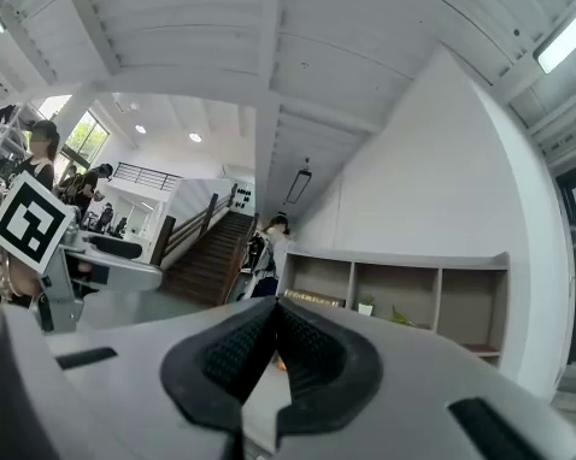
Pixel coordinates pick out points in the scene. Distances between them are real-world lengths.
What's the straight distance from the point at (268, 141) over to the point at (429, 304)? They're about 232.1 cm apart.
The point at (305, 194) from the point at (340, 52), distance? Around 281.0 cm, point to point.
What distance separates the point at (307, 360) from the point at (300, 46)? Just about 187.1 cm.
